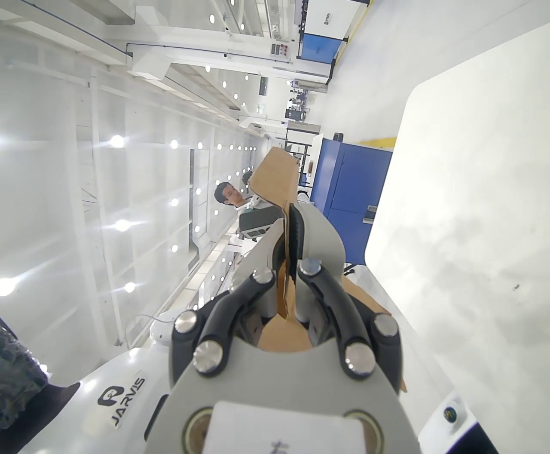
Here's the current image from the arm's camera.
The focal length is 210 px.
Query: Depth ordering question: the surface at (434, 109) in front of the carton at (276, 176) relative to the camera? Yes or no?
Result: No
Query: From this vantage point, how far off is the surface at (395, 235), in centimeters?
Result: 58.1 cm
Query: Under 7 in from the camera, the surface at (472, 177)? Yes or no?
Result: No
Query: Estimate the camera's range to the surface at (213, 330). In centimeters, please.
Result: 6.5 cm
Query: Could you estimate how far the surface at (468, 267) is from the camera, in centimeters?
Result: 35.3 cm
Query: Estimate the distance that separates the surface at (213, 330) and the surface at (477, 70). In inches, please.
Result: 24.6 in
